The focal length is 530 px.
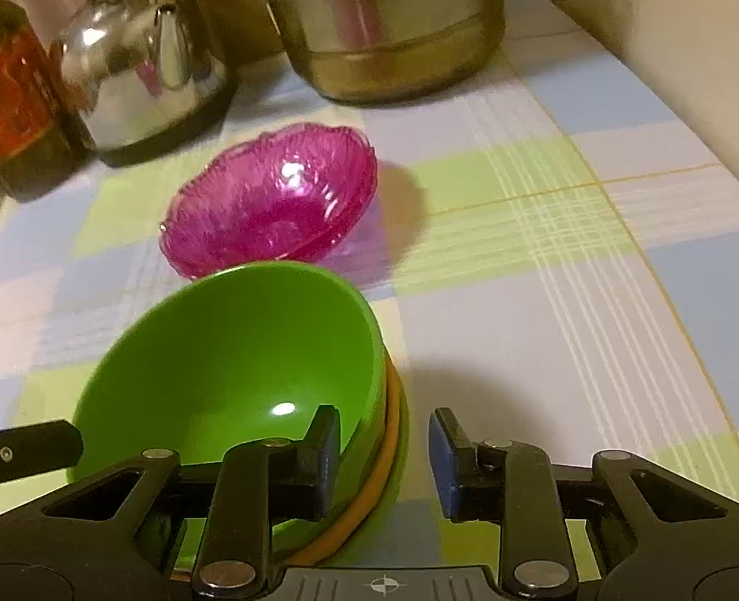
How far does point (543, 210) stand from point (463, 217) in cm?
6.3

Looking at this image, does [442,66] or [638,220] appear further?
[442,66]

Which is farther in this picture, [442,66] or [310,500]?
[442,66]

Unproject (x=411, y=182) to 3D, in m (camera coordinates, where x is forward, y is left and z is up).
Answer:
(0.458, -0.037, 0.103)

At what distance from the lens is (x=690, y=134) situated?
41.0 centimetres

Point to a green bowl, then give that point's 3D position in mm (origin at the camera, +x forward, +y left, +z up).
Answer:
[241, 355], at (223, 54, -24)

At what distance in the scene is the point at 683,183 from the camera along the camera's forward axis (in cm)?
37.7

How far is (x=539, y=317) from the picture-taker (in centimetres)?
33.7

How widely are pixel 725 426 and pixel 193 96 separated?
0.63m

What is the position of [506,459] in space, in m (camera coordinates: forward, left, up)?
(0.094, -0.025, -0.029)

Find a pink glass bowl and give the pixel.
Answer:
(270, 197)

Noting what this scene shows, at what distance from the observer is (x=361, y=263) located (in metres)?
0.41

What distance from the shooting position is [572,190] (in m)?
0.40

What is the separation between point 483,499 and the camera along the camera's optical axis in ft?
0.31

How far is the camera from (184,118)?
60.1 cm

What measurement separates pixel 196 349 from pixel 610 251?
0.936 ft

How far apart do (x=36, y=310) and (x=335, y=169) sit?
347 millimetres

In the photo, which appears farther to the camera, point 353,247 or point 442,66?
point 442,66

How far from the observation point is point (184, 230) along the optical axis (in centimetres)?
43.5

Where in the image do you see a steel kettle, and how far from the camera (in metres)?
[142, 76], 0.552 metres
